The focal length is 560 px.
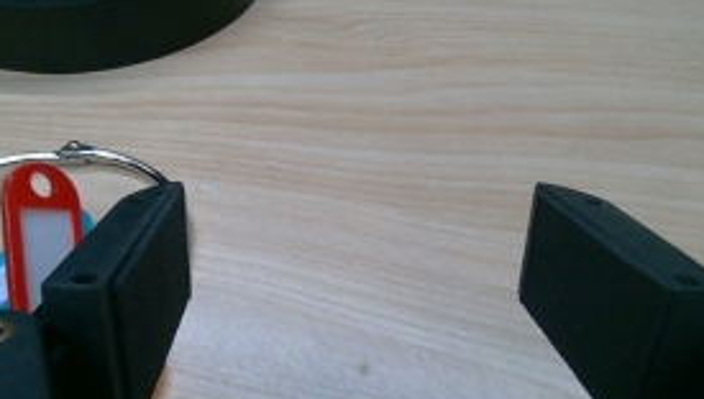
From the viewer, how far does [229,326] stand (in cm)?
14.0

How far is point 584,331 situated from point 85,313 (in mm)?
71

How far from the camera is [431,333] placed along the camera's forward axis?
0.457 feet

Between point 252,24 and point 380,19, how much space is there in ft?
0.187

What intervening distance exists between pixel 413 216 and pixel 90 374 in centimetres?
11.2

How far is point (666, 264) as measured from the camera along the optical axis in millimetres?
76

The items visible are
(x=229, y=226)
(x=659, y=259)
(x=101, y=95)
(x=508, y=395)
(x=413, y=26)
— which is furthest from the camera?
(x=413, y=26)

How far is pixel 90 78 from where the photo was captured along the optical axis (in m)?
0.217

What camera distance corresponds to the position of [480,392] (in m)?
0.129

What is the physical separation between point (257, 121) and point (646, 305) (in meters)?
0.150

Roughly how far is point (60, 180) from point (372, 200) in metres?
0.088

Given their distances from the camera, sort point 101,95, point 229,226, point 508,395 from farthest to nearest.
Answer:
1. point 101,95
2. point 229,226
3. point 508,395

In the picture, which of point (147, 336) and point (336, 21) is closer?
point (147, 336)

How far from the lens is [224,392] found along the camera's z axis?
0.127 metres

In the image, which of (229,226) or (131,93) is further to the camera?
(131,93)

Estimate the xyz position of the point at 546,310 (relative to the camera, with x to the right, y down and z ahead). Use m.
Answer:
(0.033, 0.019, 0.097)

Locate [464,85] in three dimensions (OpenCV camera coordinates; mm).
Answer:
(42, -43, 213)

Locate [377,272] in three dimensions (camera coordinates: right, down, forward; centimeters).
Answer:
(0.7, 2.0, 15.2)

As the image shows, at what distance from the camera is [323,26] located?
24.4cm

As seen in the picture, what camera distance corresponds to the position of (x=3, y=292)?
0.455 ft

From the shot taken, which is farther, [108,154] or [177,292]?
[108,154]

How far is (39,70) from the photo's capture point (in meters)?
0.218

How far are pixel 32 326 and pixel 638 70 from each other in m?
0.225
